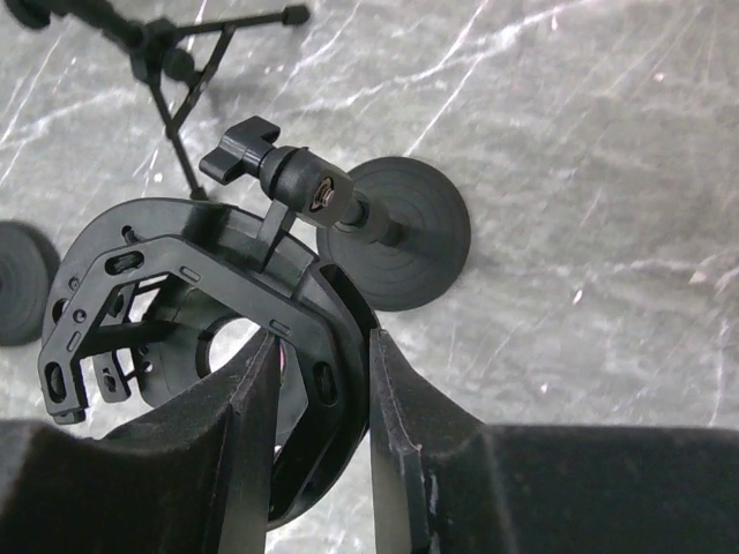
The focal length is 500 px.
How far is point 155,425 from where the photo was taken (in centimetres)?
7.4

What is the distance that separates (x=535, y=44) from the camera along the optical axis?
34.8cm

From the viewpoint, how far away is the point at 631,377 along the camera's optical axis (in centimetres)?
34.5

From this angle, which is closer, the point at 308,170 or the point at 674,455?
the point at 674,455

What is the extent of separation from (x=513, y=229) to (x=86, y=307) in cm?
28.2

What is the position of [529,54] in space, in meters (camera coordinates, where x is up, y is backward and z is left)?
(0.154, -0.349, -0.110)

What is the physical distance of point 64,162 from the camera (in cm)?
41.0

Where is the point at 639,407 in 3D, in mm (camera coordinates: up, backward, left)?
(-88, -345, -181)

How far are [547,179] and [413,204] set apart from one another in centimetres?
9.3

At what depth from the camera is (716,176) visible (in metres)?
0.333

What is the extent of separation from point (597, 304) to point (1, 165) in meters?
0.497

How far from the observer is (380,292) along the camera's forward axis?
360mm

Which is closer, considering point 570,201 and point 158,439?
point 158,439

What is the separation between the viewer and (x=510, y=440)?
34mm

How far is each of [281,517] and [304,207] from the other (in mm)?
92

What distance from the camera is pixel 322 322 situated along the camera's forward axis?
0.443 feet

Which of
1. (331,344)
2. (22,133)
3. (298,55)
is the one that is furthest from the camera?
(22,133)
